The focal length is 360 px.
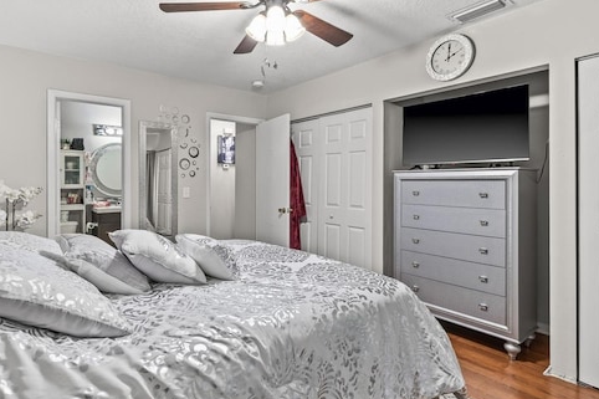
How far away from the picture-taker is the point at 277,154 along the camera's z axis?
4.33 meters

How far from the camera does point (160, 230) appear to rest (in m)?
3.91

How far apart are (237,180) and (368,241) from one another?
2.08 metres

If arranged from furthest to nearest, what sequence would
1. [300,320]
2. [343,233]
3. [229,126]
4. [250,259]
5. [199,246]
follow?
[229,126] → [343,233] → [250,259] → [199,246] → [300,320]

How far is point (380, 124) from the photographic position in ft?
11.7

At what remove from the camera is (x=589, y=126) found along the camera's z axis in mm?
2410

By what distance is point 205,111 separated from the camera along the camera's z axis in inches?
162

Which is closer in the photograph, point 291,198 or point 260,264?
point 260,264

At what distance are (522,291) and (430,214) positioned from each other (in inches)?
32.7

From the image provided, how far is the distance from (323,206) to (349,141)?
0.80 meters

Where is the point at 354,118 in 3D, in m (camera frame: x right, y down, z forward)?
(0.56, -0.85, 3.82)

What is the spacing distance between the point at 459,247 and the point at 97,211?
3506mm

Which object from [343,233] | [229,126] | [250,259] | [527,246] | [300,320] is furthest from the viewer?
[229,126]

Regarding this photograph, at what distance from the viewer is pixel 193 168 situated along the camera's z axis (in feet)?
13.3

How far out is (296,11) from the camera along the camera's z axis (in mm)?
2025

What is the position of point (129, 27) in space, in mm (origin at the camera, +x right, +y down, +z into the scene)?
(-1318, -1331, 2650)

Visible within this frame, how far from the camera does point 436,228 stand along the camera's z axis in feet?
10.5

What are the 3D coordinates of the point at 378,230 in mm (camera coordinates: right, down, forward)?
(753, 296, 3662)

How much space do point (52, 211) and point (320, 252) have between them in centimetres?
277

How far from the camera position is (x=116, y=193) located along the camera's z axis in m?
3.78

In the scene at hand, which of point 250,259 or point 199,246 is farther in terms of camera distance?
point 250,259

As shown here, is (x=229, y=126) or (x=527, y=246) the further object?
(x=229, y=126)

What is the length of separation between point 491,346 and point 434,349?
5.30 feet
